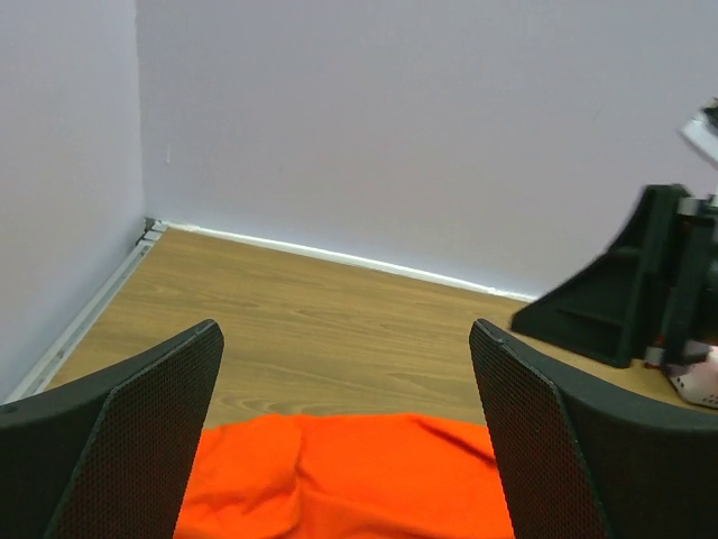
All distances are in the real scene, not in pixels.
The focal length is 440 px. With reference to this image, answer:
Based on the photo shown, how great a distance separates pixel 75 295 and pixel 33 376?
0.130 meters

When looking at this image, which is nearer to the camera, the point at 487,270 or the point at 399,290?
the point at 399,290

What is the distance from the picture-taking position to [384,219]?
2.412 feet

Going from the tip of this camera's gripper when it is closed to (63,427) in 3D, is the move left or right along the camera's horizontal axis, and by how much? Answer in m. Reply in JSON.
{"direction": "left", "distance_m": 0.043}

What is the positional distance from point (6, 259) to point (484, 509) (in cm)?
53.0

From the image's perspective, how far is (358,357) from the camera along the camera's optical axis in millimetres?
571

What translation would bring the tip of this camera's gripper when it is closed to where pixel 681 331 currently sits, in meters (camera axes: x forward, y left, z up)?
(0.068, -0.166, -0.010)

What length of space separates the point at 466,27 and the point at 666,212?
462mm

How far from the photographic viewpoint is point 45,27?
41.3cm

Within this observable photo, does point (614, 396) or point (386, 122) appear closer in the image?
point (614, 396)

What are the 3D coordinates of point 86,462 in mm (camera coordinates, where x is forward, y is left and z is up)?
(78, 49, -33)

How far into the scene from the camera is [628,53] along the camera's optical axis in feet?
1.940

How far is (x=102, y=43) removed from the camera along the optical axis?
510 millimetres

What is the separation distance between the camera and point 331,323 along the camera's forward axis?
0.612 metres

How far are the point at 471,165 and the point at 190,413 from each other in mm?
637

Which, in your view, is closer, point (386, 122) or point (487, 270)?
point (386, 122)

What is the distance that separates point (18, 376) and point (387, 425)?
0.395 m

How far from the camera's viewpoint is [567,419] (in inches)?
3.14

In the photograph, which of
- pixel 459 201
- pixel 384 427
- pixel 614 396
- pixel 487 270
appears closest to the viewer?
pixel 614 396

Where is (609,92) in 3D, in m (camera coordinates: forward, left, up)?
(0.620, -0.354, 0.260)

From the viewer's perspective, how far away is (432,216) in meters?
0.732

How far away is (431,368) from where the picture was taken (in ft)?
1.929

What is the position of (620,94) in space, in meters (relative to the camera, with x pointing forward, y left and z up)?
(0.621, -0.370, 0.257)

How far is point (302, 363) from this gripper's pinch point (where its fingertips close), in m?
0.407

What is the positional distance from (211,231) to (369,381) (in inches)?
14.91

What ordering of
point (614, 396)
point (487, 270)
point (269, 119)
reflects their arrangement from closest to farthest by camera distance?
point (614, 396) < point (269, 119) < point (487, 270)

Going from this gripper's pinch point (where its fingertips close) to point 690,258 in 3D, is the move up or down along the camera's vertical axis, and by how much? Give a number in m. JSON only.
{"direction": "up", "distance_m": 0.027}
